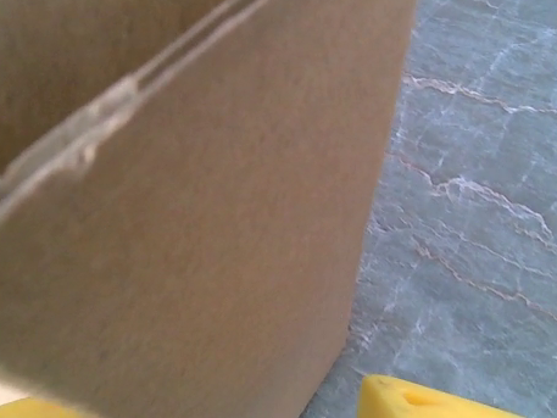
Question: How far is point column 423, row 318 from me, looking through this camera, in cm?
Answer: 17.3 cm.

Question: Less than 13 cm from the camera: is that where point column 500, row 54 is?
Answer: No.

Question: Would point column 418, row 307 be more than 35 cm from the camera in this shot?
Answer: No.

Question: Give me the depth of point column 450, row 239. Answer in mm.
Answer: Roughly 180 mm.

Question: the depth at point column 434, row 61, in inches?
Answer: About 8.2 in.

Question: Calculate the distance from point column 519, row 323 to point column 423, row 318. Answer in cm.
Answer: My estimate is 3.0 cm.

